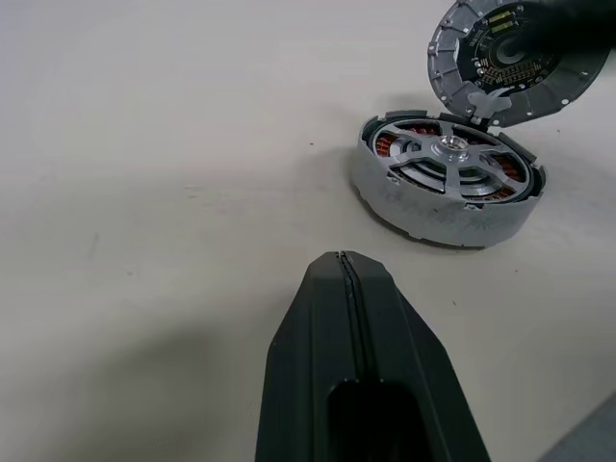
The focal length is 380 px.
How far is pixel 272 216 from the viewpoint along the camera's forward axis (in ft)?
0.59

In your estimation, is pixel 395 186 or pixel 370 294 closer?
pixel 370 294

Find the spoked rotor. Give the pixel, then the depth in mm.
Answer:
(452, 159), 187 mm

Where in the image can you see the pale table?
(163, 124)

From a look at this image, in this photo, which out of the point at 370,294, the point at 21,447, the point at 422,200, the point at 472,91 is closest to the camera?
the point at 370,294

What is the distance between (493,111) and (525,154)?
0.03m

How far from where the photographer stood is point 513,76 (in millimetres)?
196

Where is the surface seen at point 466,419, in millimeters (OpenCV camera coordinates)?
(24, 28, 57)

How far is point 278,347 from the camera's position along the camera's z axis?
6.9cm

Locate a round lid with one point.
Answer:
(509, 64)

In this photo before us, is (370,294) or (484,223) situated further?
(484,223)

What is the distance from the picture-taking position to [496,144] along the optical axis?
204 millimetres

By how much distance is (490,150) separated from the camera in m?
0.20

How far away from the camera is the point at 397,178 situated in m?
0.17

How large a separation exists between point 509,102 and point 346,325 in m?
0.19

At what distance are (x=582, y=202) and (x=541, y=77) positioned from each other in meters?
0.08

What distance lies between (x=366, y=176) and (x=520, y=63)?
0.10 meters

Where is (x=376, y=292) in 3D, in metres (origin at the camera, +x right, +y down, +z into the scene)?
(0.013, 0.011, 0.071)

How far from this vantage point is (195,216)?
0.17 m

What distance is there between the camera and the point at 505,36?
0.19 meters

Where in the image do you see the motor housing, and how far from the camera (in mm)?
(445,193), 168 mm
